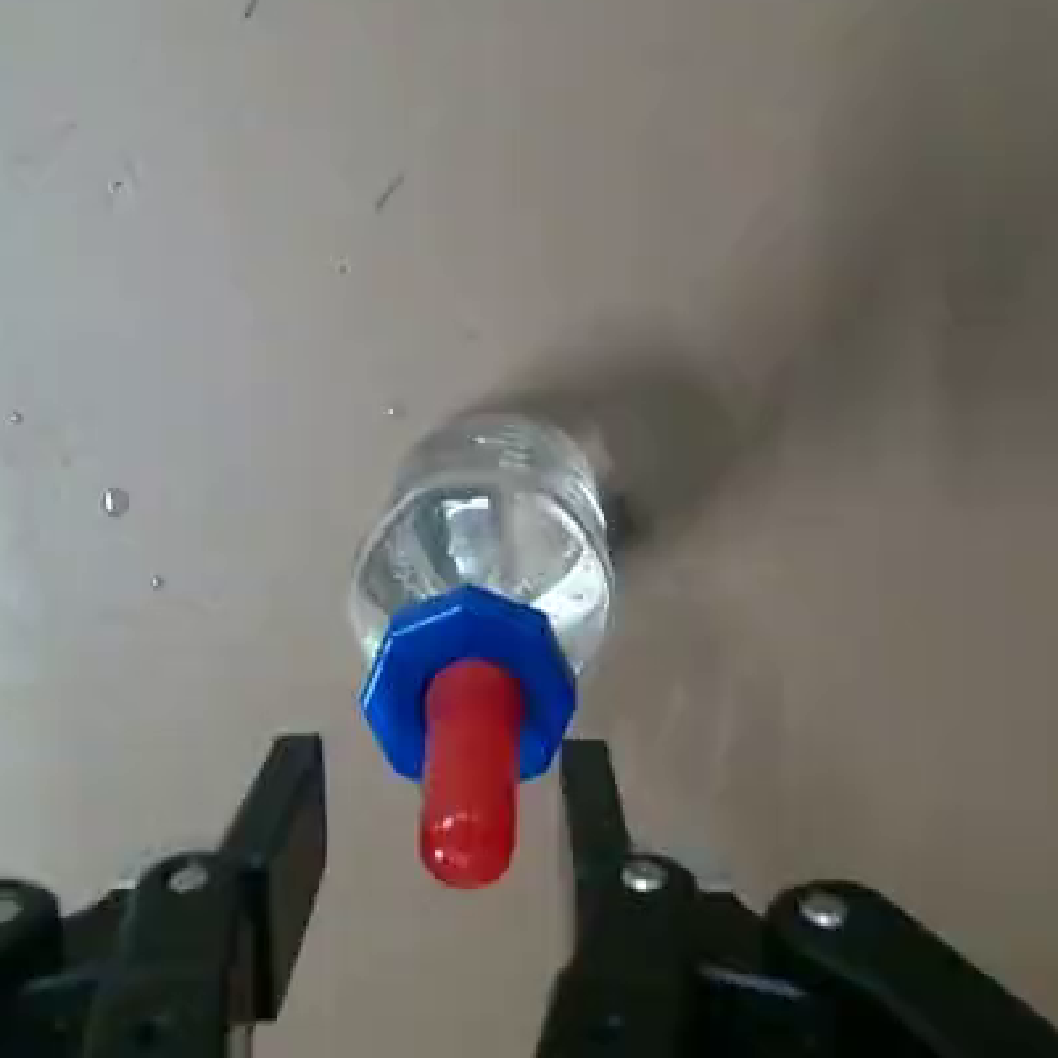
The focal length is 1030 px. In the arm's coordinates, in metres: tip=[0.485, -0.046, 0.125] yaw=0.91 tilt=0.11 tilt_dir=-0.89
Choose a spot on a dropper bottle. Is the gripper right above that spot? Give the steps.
Dropper bottle: at (476, 597)
Going straight down, the gripper lands at: (446, 786)
Gap right in the image ~ 0.004 m
Gap up in the image ~ 0.021 m
Image right, in the arm's axes = (cos(yaw), sin(yaw)) = (cos(0.91), sin(0.91)) = (0.614, 0.790)
Image up, in the arm's axes = (-sin(yaw), cos(yaw)) = (-0.790, 0.614)
Move = gap right * image right + gap up * image up = 0.004 * (0.614, 0.790) + 0.021 * (-0.790, 0.614) = (-0.014, 0.016) m
Goal = tip + move = (0.485, -0.046) + (-0.014, 0.016) = (0.471, -0.030) m
Distance to move = sqrt((-0.014)**2 + 0.016**2) = 0.021 m
Lined up (within 0.02 m)? 0.021 >= 0.02, so no
